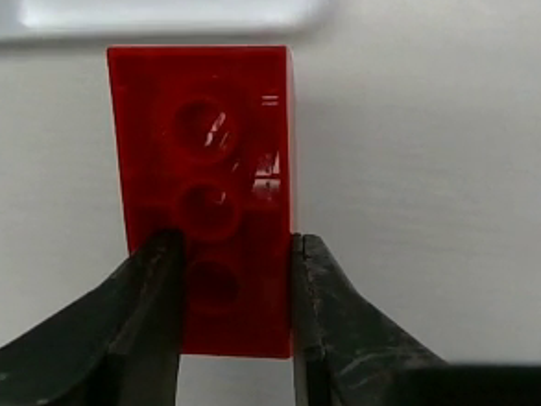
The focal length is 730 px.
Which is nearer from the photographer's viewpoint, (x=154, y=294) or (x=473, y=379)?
(x=473, y=379)

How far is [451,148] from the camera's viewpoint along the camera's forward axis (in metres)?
0.23

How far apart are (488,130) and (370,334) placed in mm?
150

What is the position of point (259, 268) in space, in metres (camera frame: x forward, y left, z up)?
(0.144, 0.002, -0.013)

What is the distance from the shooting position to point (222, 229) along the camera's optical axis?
14.1cm

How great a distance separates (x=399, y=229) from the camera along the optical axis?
237 mm

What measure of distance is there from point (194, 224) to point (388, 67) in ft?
0.35

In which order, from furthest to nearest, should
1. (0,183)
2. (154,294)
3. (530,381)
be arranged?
(0,183) → (154,294) → (530,381)

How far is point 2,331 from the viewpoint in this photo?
10.23 inches

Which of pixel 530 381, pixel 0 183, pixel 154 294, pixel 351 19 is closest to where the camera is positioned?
pixel 530 381

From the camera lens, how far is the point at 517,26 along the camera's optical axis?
0.22 metres

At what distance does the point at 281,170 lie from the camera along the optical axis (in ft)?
0.45

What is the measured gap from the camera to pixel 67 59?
0.23m

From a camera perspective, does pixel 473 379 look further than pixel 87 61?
No

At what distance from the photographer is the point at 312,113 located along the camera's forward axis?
0.23 meters

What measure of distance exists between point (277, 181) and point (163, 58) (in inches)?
1.24

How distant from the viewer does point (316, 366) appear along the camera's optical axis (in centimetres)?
8.3

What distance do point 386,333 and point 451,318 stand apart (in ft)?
0.52

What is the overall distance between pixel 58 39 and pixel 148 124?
11.0cm

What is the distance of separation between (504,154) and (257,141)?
0.388 ft

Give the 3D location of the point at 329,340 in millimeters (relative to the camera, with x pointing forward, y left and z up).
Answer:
(89, -7, -17)

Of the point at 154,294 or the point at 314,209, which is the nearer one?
the point at 154,294

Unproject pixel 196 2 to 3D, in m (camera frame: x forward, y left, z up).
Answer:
(0.221, 0.023, 0.062)
